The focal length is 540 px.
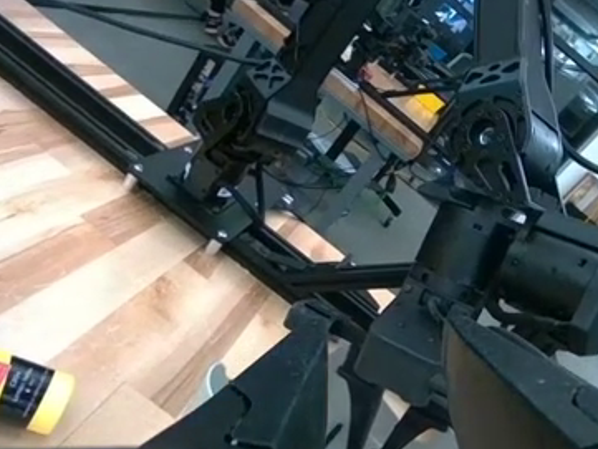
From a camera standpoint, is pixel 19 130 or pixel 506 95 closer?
pixel 506 95

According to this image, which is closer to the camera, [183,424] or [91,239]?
[183,424]

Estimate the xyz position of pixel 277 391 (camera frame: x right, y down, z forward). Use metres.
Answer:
(-0.003, 0.022, 0.071)

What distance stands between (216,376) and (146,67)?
3.134m

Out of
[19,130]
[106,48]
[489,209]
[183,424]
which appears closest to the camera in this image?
[183,424]

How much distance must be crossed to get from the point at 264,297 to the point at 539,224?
1.015 feet

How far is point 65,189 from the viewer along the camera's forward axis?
502 mm

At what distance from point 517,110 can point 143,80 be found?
2943mm

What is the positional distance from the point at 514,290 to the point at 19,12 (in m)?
0.704

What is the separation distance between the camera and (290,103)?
0.503 m

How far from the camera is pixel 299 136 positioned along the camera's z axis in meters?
0.522

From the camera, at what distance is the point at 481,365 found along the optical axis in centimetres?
8.1

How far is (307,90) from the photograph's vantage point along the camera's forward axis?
508mm

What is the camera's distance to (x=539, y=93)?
34.2cm

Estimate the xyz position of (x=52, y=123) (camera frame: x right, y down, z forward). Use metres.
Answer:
(-0.250, -0.102, 0.574)

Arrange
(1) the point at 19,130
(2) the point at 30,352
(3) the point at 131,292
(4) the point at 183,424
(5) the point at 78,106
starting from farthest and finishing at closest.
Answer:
1. (5) the point at 78,106
2. (1) the point at 19,130
3. (3) the point at 131,292
4. (2) the point at 30,352
5. (4) the point at 183,424

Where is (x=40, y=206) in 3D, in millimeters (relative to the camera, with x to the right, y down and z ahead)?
(-214, -15, 467)

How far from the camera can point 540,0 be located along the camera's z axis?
367 millimetres

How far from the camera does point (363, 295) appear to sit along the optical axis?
61.8 centimetres

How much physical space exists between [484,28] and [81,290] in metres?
0.346

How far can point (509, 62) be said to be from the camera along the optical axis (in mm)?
340

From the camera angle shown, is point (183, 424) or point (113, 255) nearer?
point (183, 424)

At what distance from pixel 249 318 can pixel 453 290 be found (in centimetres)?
23.9
